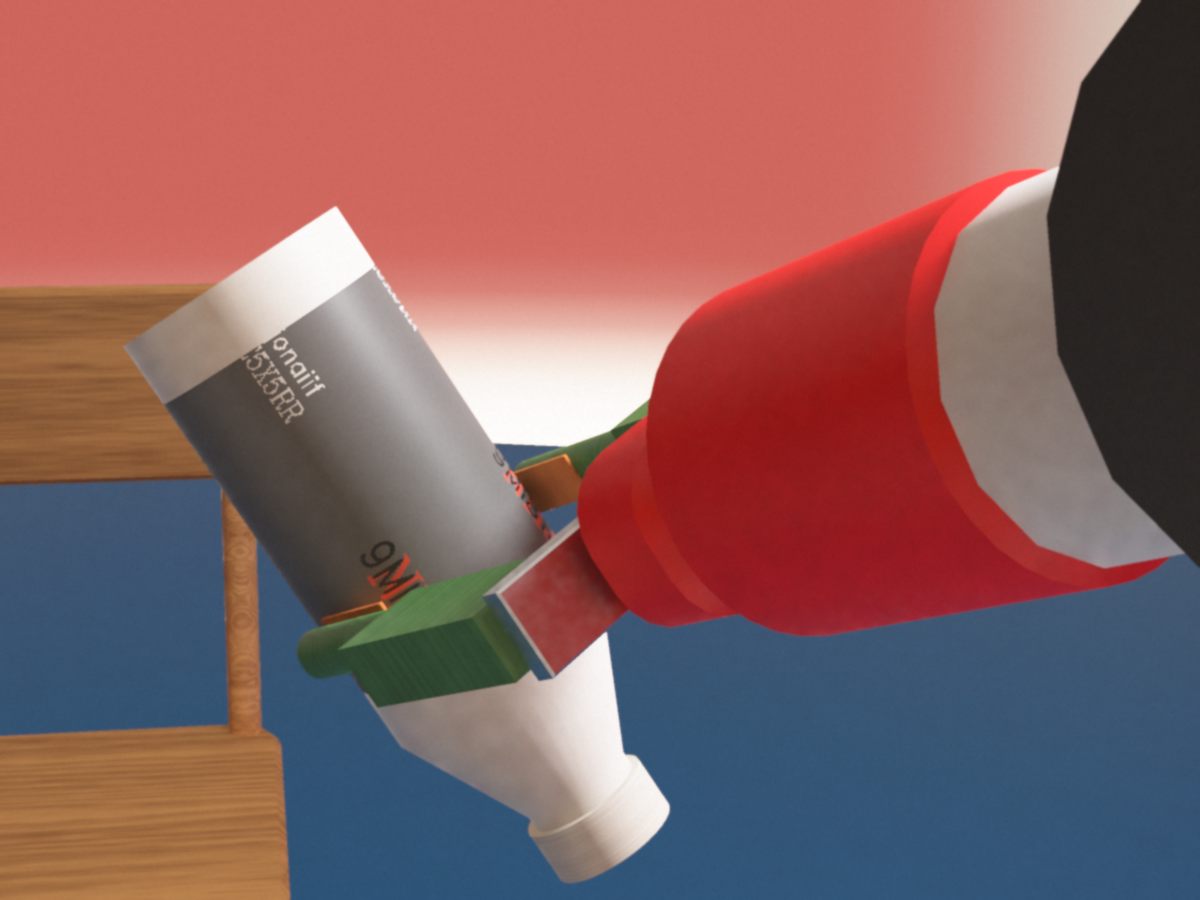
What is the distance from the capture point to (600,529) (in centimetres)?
35.0

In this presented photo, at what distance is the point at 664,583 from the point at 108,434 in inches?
56.57

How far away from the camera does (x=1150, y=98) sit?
9.02 inches

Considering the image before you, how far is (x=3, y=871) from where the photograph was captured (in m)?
1.55

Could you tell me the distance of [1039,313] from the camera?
10.41 inches

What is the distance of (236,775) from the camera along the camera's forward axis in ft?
5.64

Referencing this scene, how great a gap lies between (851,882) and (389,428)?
2.20 meters

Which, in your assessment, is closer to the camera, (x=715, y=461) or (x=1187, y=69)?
(x=1187, y=69)

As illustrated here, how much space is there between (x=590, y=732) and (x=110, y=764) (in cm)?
135.5

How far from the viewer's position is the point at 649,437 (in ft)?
1.10

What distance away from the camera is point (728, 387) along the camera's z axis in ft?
1.04

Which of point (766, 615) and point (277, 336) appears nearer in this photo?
point (766, 615)

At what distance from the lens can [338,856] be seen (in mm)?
2585

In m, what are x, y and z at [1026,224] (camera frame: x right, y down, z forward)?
(0.056, -0.029, 0.273)

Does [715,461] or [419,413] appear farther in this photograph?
[419,413]

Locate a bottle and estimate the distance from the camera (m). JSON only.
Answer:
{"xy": [392, 517], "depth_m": 0.437}

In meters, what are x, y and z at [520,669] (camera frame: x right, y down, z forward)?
(-0.014, 0.037, 0.356)

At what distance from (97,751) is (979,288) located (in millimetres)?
1585
